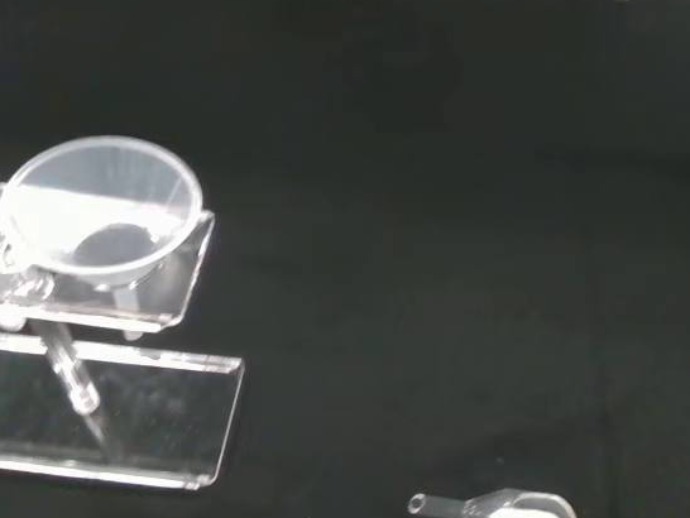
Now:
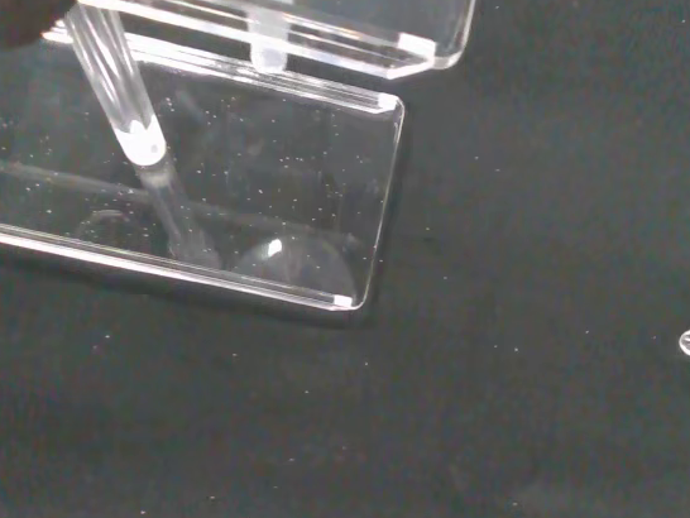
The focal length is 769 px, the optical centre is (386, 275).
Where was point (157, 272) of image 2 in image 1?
[88, 474]
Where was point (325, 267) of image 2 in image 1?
[191, 461]
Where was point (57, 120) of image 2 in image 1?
[36, 394]
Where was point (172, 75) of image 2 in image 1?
[105, 364]
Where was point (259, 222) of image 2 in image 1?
[152, 439]
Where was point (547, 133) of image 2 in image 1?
[333, 371]
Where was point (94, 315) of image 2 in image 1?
[48, 503]
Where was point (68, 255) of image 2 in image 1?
[36, 470]
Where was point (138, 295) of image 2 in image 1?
[75, 489]
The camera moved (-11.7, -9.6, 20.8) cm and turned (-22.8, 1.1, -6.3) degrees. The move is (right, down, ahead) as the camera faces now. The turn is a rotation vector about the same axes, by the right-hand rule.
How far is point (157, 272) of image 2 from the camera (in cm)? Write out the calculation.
Match in image 1: (88, 474)
Lens distortion: small
Without the rotation = (88, 474) rotated by (22.8, -1.1, 6.3) degrees = (72, 129)
Parallax in y = 129 - 272 = -143 px
Pixels from centre = 129 - 275 = -146 px
Depth = (focal length × move down - pixels from centre × move ahead) / parallax = (769 × (-9.6) - (-146) × 20.8) / (-143) = (-7382.4 - (-3036.8)) / (-143) = -4345.6 / (-143) = 30.4 cm
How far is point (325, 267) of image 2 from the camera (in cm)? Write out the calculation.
Match in image 1: (191, 461)
Lens distortion: small
Without the rotation = (191, 461) rotated by (22.8, -1.1, 6.3) degrees = (175, 128)
Parallax in x = 175 - 325 = -150 px
Pixels from centre = 175 - 386 = -211 px
Depth = (focal length × move right - pixels from centre × move ahead) / parallax = (769 × (-11.7) - (-211) × 20.8) / (-150) = (-8997.3 - (-4388.8)) / (-150) = -4608.5 / (-150) = 30.7 cm
